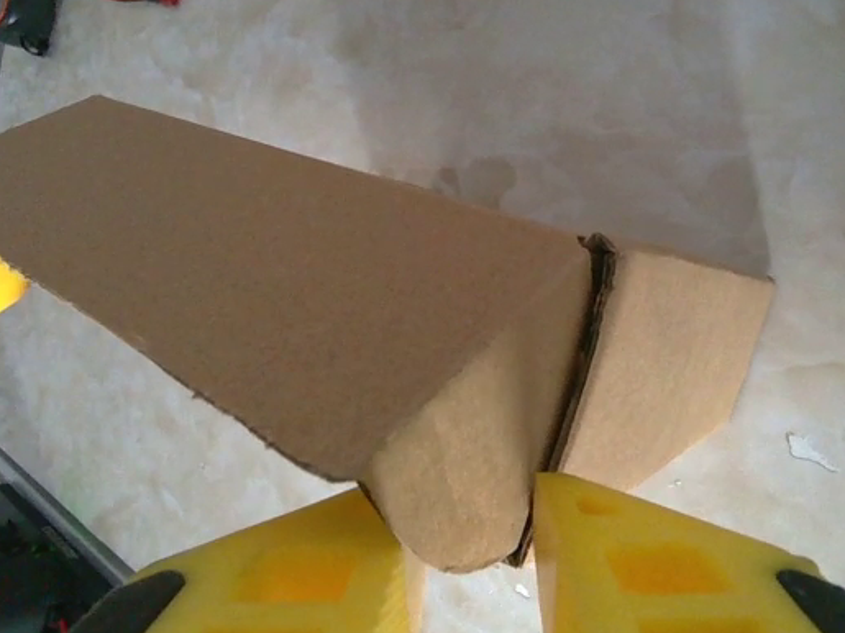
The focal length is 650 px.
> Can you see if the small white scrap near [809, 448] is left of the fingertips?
No.
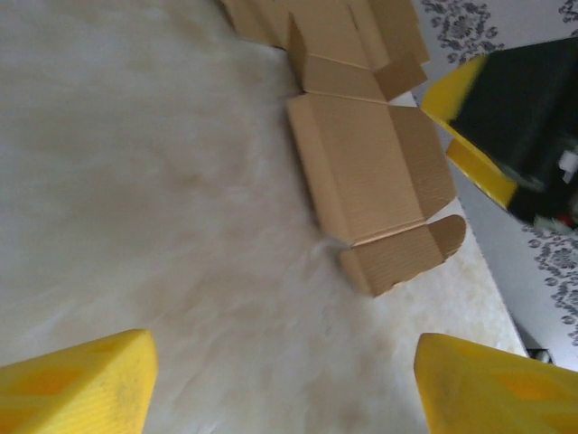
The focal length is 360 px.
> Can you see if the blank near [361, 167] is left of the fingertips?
No.
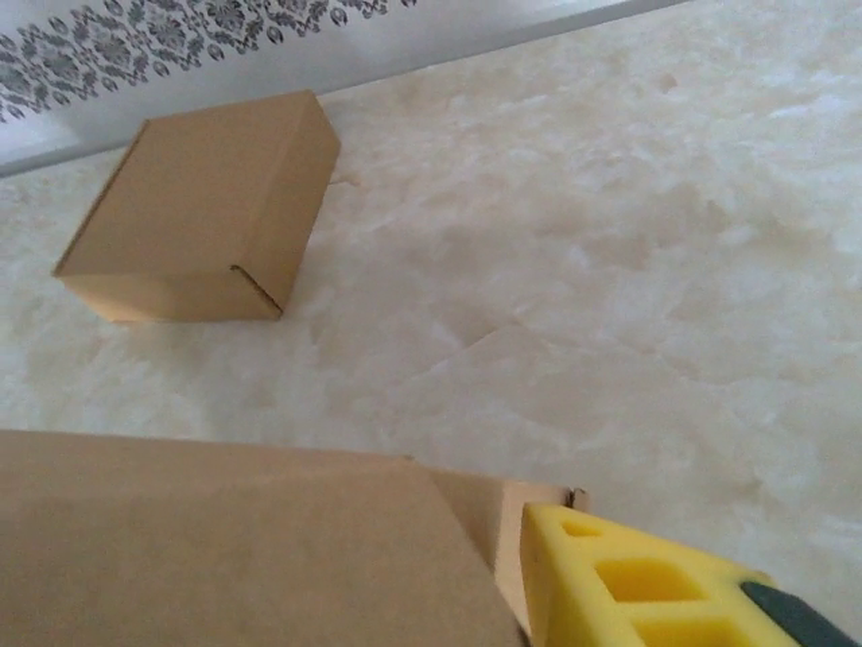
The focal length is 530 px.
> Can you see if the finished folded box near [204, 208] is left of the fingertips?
Yes.
